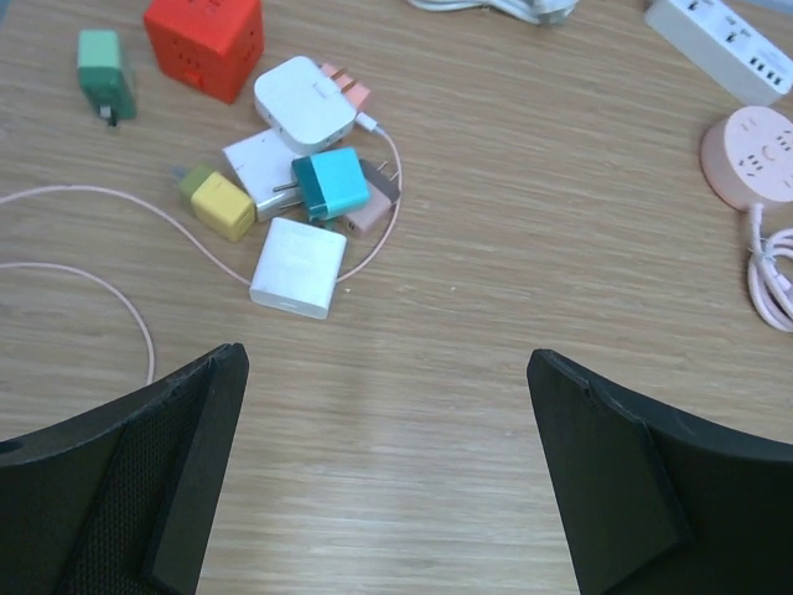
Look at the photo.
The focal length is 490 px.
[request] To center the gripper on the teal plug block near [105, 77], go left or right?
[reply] left
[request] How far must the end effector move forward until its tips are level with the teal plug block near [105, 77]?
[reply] about 24.2 centimeters
